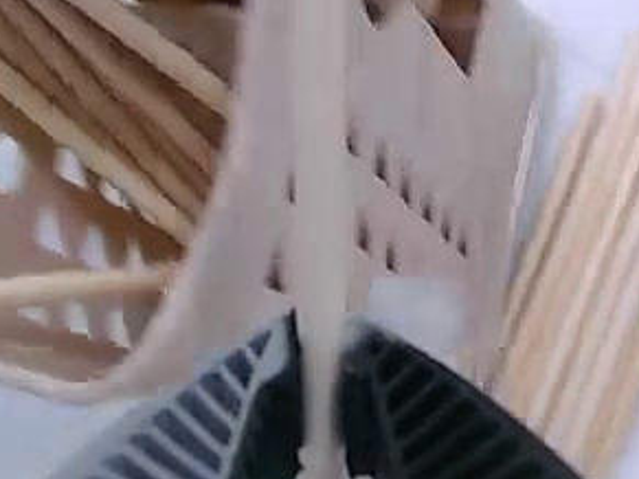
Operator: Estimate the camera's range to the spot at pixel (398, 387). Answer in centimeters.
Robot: Measured from the camera, the spot at pixel (398, 387) is 12.5 centimeters away.
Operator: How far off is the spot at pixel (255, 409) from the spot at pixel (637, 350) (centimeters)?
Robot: Measured point to point, the spot at pixel (637, 350) and the spot at pixel (255, 409) are 19.3 centimeters apart.
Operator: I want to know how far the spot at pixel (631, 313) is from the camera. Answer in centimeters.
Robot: The z-distance from the camera to the spot at pixel (631, 313) is 28.7 centimeters.
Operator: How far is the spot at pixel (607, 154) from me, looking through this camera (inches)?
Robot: The depth of the spot at pixel (607, 154) is 11.6 inches.
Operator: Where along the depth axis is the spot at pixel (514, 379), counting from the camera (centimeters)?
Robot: The spot at pixel (514, 379) sits 29.2 centimeters from the camera.
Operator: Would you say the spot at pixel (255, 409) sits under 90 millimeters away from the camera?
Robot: No.
